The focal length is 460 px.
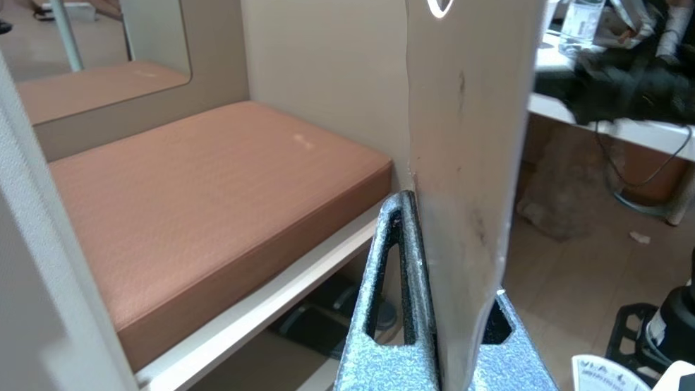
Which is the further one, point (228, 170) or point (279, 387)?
point (279, 387)

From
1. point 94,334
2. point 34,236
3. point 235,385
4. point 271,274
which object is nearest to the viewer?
point 34,236

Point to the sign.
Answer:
(468,140)

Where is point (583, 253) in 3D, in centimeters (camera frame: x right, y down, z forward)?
(81.9, 20.1, 153.0)

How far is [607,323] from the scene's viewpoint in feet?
4.142

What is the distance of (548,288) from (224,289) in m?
1.079

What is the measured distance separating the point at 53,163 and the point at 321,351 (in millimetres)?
664

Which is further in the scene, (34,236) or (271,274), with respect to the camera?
(271,274)

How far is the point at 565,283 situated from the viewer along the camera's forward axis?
1398mm

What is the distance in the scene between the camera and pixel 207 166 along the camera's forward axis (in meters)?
0.881

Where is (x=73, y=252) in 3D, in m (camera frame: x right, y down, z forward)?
(-0.189, 0.040, 0.324)

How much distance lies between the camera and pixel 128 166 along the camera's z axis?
0.874m

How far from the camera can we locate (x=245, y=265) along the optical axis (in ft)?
2.295

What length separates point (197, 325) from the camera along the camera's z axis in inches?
26.07

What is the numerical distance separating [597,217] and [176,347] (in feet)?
5.325

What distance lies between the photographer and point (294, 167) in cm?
88.9

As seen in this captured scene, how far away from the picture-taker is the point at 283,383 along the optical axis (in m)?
1.005

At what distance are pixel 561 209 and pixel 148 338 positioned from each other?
1378mm
